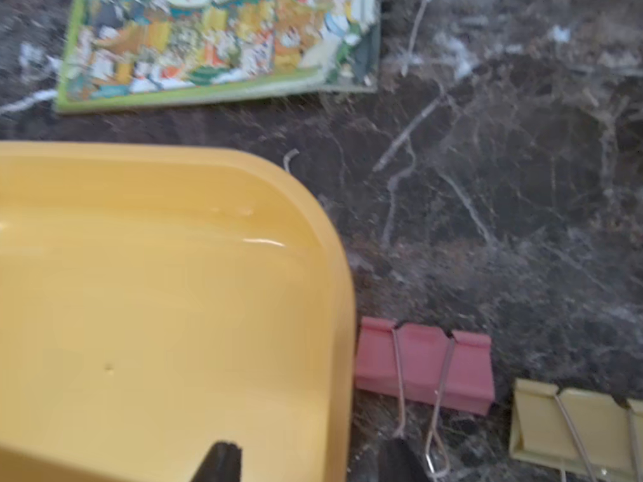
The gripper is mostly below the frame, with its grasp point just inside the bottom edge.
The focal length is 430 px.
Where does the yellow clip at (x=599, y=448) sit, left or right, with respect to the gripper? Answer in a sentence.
The yellow clip at (x=599, y=448) lies to the gripper's right.
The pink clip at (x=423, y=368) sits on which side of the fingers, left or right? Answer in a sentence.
To grasp the pink clip at (x=423, y=368), the jaws have to slide right.
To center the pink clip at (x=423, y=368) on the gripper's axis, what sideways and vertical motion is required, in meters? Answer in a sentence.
To center the pink clip at (x=423, y=368) on the tool axis, the gripper moves 0.045 m to the right and 0.030 m down.
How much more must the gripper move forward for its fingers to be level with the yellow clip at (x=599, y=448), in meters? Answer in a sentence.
Along where the gripper points, the separation between its tips and the yellow clip at (x=599, y=448) is 0.034 m.
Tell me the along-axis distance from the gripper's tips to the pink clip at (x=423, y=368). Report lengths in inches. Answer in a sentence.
Counting only the direction the gripper points, the pink clip at (x=423, y=368) is ahead of the jaw tips by 2.3 in.
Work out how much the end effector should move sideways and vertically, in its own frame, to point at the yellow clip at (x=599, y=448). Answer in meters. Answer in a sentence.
To line the gripper up with the yellow clip at (x=599, y=448) in its own frame, it should move 0.099 m to the right and 0.038 m down.
